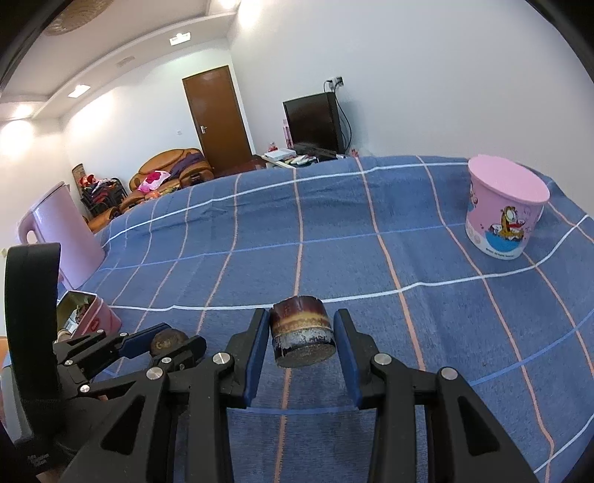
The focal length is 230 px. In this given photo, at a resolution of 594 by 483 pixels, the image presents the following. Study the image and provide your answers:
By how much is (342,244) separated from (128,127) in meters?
4.465

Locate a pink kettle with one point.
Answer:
(62, 237)

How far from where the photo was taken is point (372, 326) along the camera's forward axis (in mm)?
156

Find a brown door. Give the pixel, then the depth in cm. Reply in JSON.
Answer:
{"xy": [219, 115], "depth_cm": 338.2}

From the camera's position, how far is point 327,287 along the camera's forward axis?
0.200 metres

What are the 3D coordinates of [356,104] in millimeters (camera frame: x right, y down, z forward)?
(366, -961, 1192)

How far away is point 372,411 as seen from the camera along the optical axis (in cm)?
10.6

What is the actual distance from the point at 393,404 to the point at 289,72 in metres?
2.386

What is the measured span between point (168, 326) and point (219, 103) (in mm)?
4386

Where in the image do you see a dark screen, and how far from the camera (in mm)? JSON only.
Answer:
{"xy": [314, 123], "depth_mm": 1480}

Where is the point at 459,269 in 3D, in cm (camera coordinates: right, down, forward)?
(15.2, 1.3, 17.8)

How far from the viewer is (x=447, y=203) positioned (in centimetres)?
24.2

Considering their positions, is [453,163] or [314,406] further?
[453,163]

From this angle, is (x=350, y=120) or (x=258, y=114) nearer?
(x=350, y=120)

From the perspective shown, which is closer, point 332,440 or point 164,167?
point 332,440

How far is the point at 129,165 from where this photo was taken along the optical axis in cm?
298.6

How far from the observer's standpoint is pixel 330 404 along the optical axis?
0.383 feet

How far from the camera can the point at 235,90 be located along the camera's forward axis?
10.683 ft

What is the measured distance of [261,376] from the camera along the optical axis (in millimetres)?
144

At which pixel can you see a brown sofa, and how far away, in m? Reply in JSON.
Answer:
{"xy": [157, 162], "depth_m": 2.970}

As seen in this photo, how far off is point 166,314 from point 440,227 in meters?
0.325
